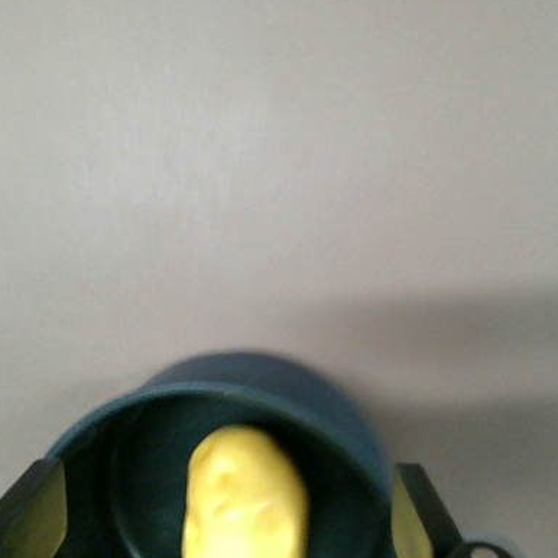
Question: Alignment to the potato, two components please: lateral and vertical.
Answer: right by 0.0 in and down by 2.3 in

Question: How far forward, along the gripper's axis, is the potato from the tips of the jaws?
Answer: 2.9 in

